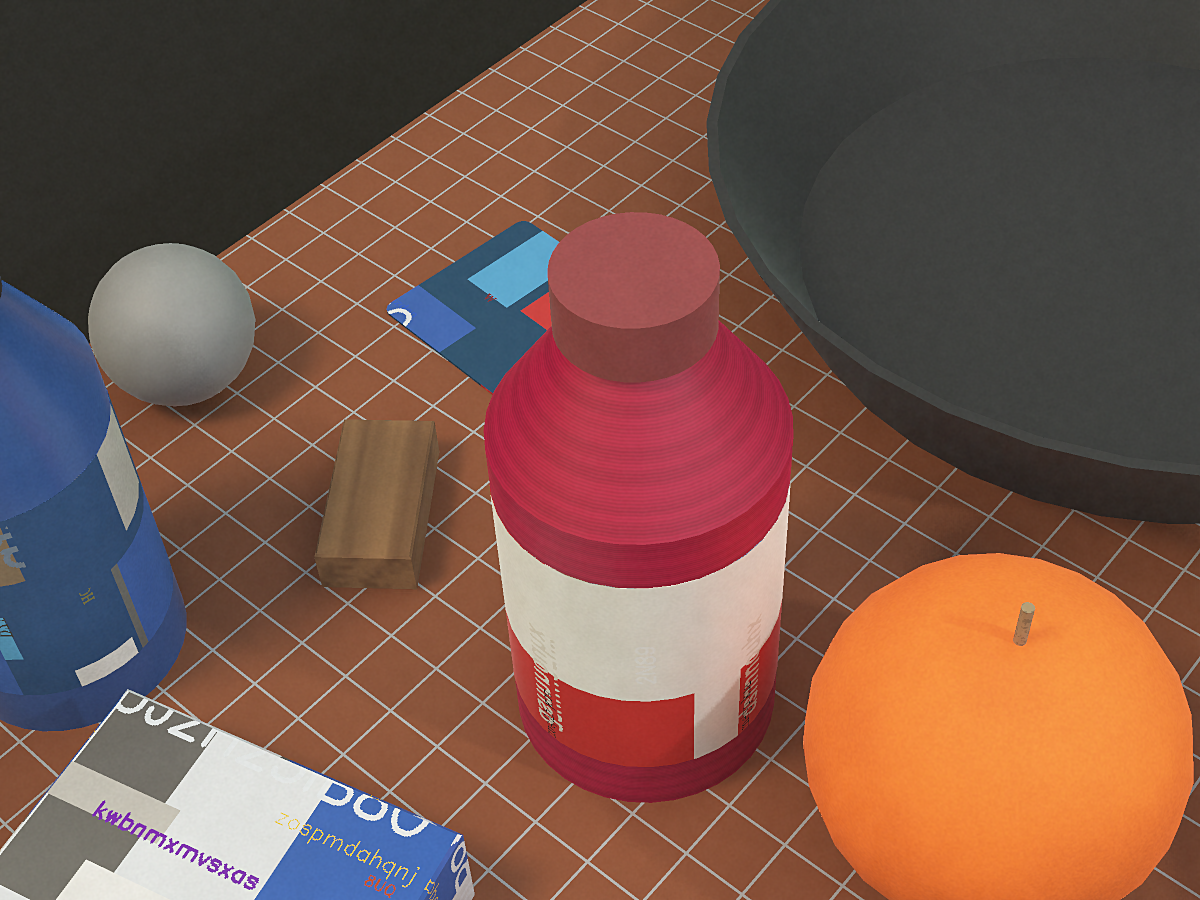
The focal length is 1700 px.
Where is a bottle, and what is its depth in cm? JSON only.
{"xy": [641, 517], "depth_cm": 30.3}
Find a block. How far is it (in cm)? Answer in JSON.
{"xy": [378, 505], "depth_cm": 41.5}
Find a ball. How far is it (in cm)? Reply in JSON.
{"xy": [171, 324], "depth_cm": 42.7}
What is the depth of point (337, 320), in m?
0.478
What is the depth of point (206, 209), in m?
0.791
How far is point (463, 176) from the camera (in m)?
0.519
